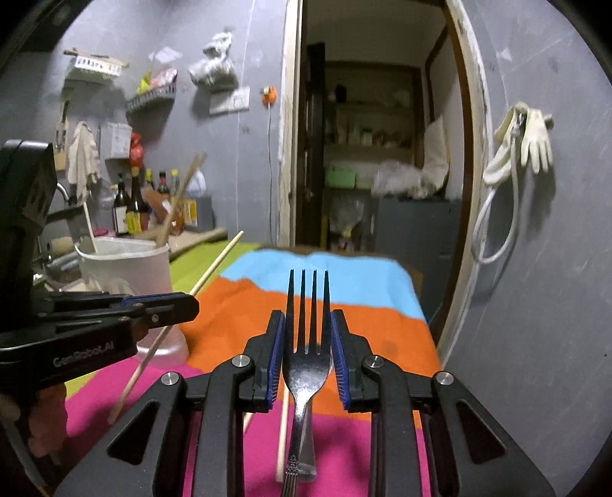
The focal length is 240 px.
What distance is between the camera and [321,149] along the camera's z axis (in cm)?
145.7

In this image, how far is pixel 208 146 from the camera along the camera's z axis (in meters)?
0.791

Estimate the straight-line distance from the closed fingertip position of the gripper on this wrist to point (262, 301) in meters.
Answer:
0.236

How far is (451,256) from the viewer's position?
3.552 feet

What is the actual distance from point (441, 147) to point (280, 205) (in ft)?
3.906

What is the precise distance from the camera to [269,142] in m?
0.751

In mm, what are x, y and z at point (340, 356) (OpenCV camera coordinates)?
(14, 39, 84)

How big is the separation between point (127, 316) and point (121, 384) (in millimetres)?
162

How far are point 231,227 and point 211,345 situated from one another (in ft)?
2.210

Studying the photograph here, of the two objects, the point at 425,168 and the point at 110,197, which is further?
the point at 425,168

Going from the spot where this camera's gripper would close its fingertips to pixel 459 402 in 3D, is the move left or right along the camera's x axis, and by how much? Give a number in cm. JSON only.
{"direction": "right", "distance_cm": 4.9}

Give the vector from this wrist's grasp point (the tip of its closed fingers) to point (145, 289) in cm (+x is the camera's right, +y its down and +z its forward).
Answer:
(-15.1, -0.4, 5.7)

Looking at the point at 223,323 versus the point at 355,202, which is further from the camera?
the point at 355,202

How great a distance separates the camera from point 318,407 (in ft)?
0.581

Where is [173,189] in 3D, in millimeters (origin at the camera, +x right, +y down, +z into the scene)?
(-556, -281, 863)

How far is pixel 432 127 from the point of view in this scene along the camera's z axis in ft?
4.311

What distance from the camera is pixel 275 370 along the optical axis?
3.15 inches

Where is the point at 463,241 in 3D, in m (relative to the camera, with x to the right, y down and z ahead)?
(0.622, -0.057, 0.766)

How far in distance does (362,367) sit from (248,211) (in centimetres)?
82.0

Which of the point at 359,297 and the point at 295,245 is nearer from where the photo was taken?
the point at 359,297

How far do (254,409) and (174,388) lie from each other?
0.028m

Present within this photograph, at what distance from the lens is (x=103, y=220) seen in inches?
28.72

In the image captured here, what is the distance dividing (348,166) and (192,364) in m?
1.995

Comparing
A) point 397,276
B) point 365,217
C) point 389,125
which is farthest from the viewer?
point 389,125

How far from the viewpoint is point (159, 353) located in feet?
0.661

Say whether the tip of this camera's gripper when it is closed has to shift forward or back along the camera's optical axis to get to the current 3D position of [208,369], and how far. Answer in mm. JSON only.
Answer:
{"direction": "forward", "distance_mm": 87}

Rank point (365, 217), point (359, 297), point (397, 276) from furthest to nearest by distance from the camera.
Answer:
point (365, 217) > point (397, 276) > point (359, 297)
